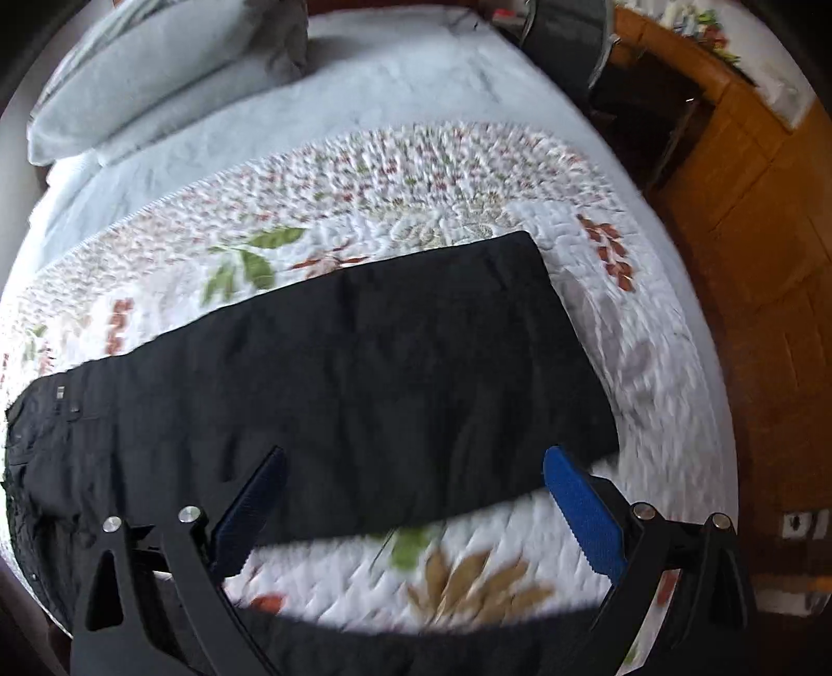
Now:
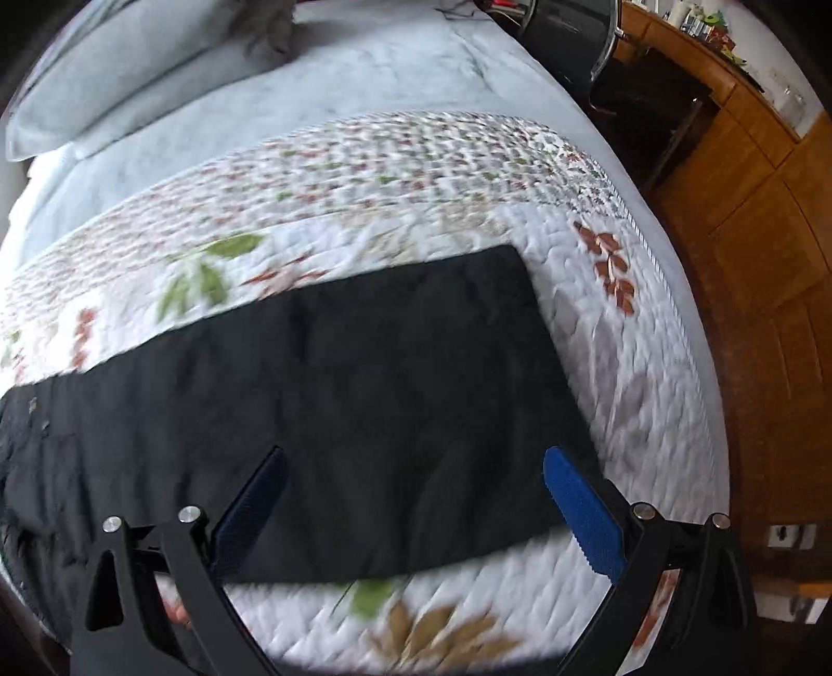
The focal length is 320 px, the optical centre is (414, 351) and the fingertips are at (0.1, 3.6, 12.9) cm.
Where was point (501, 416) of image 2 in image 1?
[523, 370]
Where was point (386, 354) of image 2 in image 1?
[424, 320]
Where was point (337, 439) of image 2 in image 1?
[382, 392]
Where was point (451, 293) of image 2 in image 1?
[477, 270]
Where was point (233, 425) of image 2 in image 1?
[285, 384]
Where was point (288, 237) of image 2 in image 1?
[327, 230]
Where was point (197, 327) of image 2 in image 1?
[247, 304]
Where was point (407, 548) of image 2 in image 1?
[446, 492]
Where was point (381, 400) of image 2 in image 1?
[421, 357]
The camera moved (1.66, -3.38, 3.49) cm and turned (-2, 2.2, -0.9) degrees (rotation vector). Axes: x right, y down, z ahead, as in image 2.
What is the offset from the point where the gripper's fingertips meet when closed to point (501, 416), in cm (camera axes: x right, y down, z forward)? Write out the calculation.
In image 1: (523, 370)
Lens distortion: small
With the camera's turn undone = (523, 370) rotated by (2, -2.2, 0.9) degrees = (509, 360)
Shift in y = 360 − 416 = -56 px
Pixels from centre = 360 − 351 = 9 px
Depth = (focal length × move down − pixels from centre × move ahead) / shift = (320 × (-3.38) − 9 × 3.49) / (-56) = (-1081.6 − 31.41) / (-56) = -1113.01 / (-56) = 19.9 cm
Right of the camera ≈ 5.6 cm
Down from the camera ≈ 4.2 cm
Offset = (right, down, depth) − fingertips = (5.6, 4.2, 19.9) − (0.1, 3.6, 12.9) = (5.5, 0.6, 7.0) cm
Would closing now pinch that exact spot? no
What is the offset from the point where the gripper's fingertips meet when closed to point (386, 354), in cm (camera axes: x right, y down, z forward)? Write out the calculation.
In image 1: (424, 320)
Lens distortion: small
With the camera's turn undone = (424, 320) rotated by (2, -2.2, 0.9) degrees = (412, 309)
Shift in y = 309 − 354 = -45 px
Pixels from centre = 309 − 351 = -42 px
Depth = (focal length × move down − pixels from centre × move ahead) / shift = (320 × (-3.38) − (-42) × 3.49) / (-45) = (-1081.6 − (-146.58)) / (-45) = -935.02 / (-45) = 20.8 cm
Right of the camera = (x − centre x) × depth / focal length = (386 − 414) × 20.8 / 320 = -1.8 cm
Down from the camera = (y − centre y) × depth / focal length = (354 − 351) × 20.8 / 320 = 0.2 cm
Offset = (right, down, depth) − fingertips = (-1.8, 0.2, 20.8) − (0.1, 3.6, 12.9) = (-1.9, -3.4, 7.9) cm
Would closing now pinch that exact spot? no
